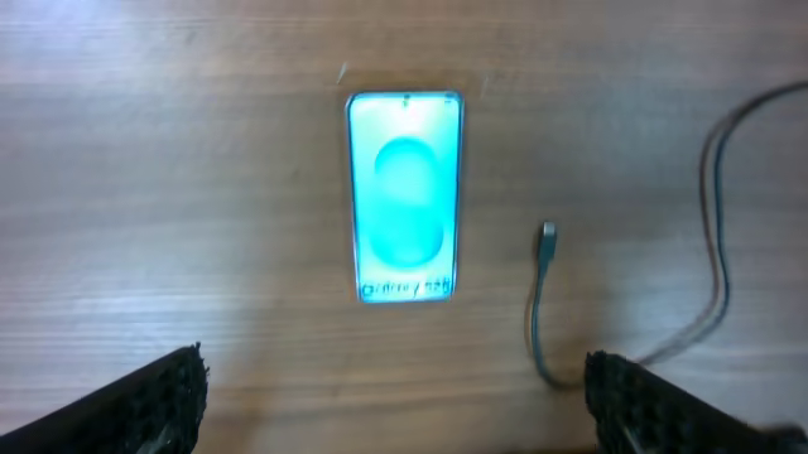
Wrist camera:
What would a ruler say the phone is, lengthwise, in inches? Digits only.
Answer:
5.8
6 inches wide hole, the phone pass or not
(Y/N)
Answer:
Y
